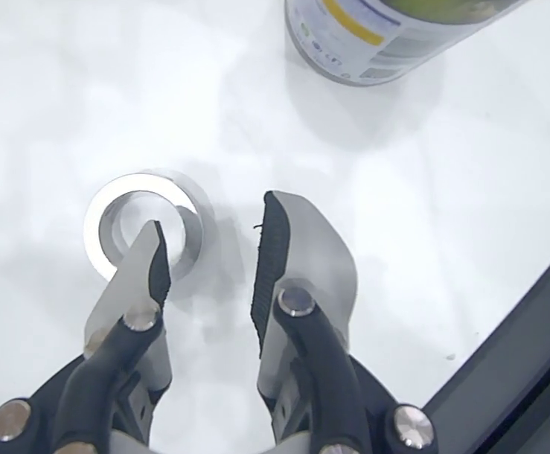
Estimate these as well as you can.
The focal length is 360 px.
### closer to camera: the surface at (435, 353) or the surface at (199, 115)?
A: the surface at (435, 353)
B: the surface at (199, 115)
B

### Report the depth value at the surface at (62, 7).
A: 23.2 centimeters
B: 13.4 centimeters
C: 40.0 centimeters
B

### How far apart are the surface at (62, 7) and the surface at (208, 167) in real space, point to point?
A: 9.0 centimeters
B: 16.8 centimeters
A

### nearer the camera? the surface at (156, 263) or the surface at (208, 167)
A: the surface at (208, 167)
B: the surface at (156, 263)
B

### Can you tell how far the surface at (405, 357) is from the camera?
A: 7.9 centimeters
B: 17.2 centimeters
B

